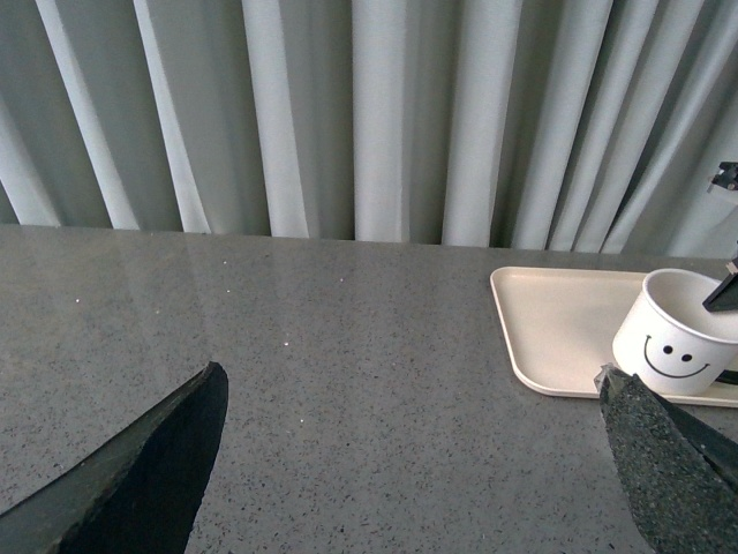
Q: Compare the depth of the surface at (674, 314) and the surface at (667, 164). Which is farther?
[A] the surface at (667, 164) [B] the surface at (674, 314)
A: [A] the surface at (667, 164)
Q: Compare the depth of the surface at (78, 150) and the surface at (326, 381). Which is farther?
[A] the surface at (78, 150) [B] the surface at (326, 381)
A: [A] the surface at (78, 150)
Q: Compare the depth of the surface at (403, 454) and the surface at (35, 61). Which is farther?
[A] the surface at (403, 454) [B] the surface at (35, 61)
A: [B] the surface at (35, 61)
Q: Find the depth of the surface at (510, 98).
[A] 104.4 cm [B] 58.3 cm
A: [B] 58.3 cm
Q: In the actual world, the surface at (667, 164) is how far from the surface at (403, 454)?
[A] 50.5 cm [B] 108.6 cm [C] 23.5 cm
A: [A] 50.5 cm
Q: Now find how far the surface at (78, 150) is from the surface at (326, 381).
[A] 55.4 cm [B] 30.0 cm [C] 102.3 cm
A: [A] 55.4 cm
